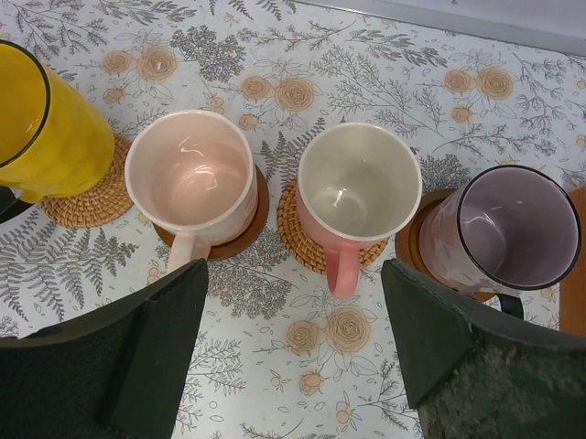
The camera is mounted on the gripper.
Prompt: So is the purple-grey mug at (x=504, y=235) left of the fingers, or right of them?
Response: Right!

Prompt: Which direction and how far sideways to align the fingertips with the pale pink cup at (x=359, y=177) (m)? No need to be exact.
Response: Close to 0.05 m right.

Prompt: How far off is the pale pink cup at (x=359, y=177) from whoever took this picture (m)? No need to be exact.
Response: Approximately 0.31 m.

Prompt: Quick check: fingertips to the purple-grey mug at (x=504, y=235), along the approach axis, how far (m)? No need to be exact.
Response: The purple-grey mug at (x=504, y=235) is 0.11 m ahead.

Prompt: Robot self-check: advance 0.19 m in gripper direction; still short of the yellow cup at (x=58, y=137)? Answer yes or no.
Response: no

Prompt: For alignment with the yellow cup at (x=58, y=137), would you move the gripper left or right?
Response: Should be left.

